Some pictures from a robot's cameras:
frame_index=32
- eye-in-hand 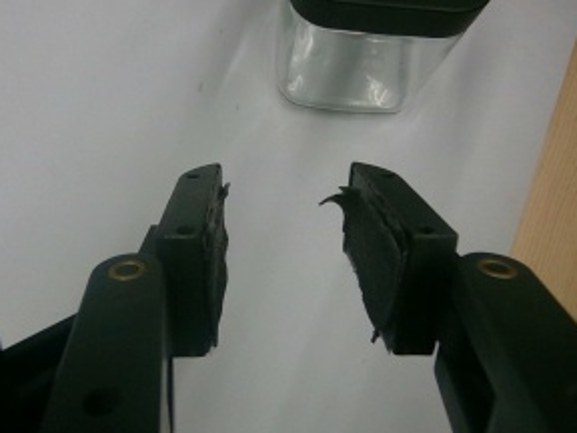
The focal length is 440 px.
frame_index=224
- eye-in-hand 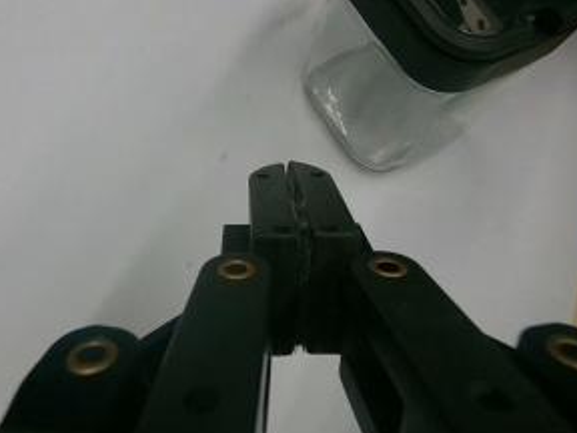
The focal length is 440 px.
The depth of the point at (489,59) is 13.2 cm.
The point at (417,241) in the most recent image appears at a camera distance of 20.6 cm.
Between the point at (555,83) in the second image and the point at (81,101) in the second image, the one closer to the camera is the point at (81,101) in the second image.
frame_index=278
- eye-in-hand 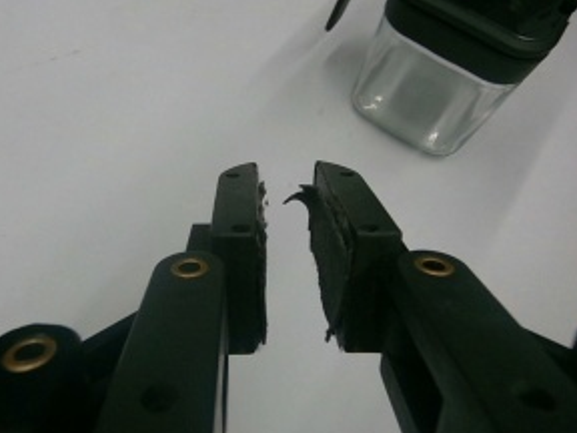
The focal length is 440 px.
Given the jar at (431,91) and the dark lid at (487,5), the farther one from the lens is the jar.
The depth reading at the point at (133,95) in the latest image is 24.6 cm.
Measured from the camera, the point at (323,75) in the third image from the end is 22.8 cm away.
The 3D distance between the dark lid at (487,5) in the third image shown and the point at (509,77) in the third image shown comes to 3.2 cm.
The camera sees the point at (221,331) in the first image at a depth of 19.5 cm.
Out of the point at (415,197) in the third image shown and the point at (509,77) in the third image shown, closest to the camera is the point at (509,77) in the third image shown.
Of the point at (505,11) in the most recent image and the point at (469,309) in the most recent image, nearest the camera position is the point at (469,309) in the most recent image.
